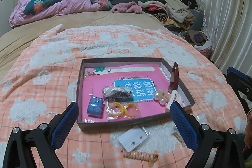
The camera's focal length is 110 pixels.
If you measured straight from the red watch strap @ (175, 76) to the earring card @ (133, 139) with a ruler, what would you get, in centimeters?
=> 22.3 cm
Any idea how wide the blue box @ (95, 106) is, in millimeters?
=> 33 mm
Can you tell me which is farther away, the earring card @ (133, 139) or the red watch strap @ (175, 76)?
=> the red watch strap
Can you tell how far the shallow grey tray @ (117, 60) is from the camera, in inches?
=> 15.3 in
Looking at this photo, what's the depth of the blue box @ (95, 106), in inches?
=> 9.3 in
